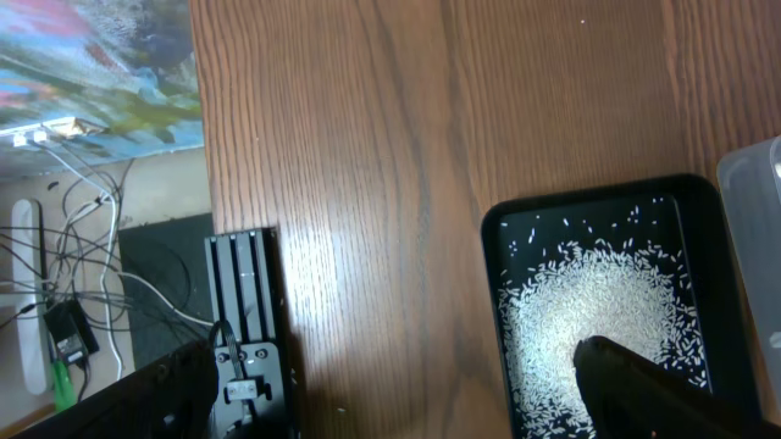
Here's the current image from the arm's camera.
How far is it from the fingertips to the black tray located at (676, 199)? Use a full sentence.
Answer: The gap between the jaw tips and the black tray is about 347 mm.
